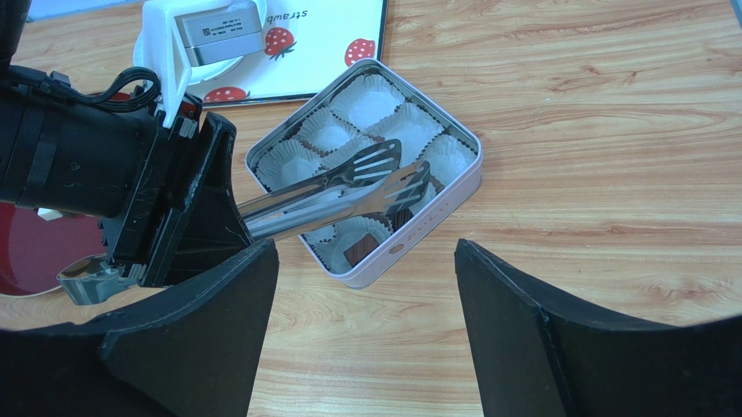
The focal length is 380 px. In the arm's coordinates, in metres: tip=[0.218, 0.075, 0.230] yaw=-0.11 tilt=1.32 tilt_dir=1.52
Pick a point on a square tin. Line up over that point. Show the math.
Square tin: pixel (435, 218)
Spot straight below the gripper: (421, 322)
Offset right in the image ≈ 0.022 m
Offset up in the image ≈ 0.092 m
Image right, in the arm's axes = (cos(yaw), sin(yaw)) = (cos(-0.11), sin(-0.11)) = (0.994, -0.110)
Image up, in the arm's axes = (-sin(yaw), cos(yaw)) = (0.110, 0.994)
Move = offset right × image right + offset up × image up = 0.022 × (0.994, -0.110) + 0.092 × (0.110, 0.994) = (0.032, 0.089) m
Goal = tip + move = (0.218, 0.075) + (0.032, 0.089) = (0.250, 0.164) m
Length of the move = √(0.032² + 0.089²) = 0.095 m
Lined up to begin with (within 0.02 m)? 0.095 ≥ 0.02, so no
